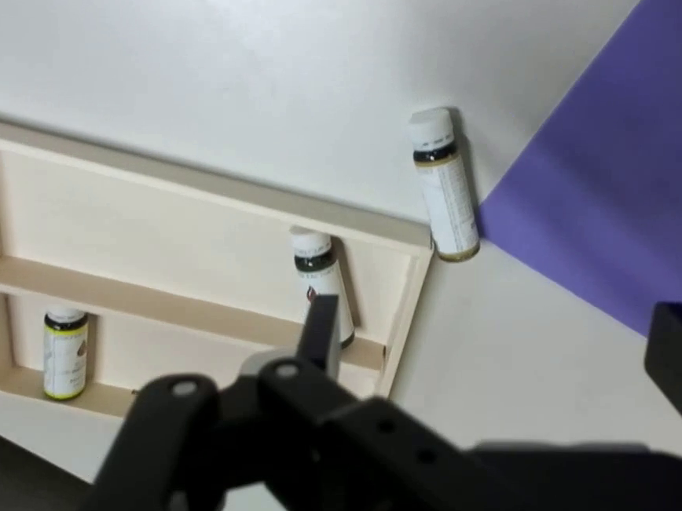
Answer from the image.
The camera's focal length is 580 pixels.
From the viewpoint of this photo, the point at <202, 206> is 33.6 centimetres away.
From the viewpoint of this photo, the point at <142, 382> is 40.8 centimetres away.
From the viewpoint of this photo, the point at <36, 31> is 30.1 centimetres away.
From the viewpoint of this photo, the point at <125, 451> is 9.4 centimetres away.
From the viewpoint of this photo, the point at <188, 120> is 31.4 centimetres away.
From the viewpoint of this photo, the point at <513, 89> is 28.0 centimetres away.
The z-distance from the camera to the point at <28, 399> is 39.8 centimetres.
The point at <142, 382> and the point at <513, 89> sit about 30.7 centimetres from each other.
